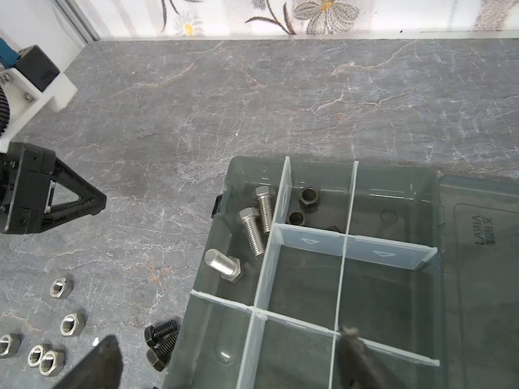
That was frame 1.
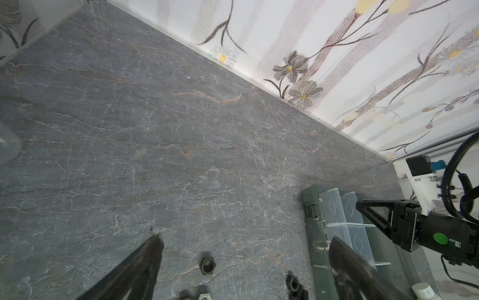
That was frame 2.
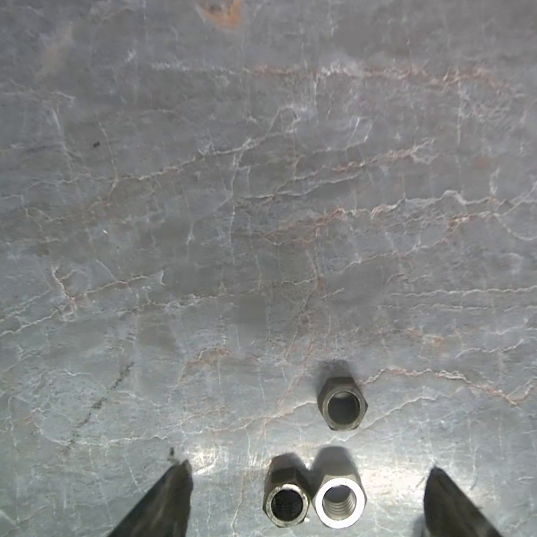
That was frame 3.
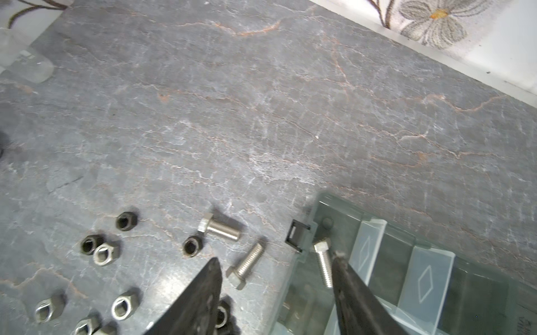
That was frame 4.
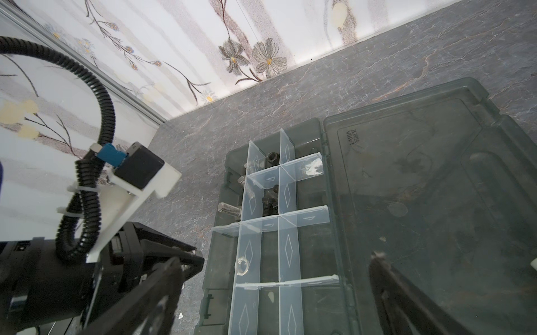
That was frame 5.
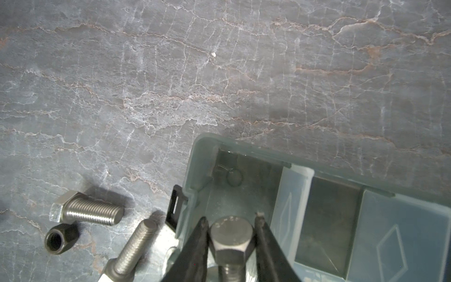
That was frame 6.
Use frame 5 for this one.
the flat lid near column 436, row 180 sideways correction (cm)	right by 19.4
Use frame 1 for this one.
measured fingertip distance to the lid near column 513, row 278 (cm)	27.1
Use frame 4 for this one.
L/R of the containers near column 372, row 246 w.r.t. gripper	right
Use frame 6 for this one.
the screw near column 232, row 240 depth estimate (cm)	7.4
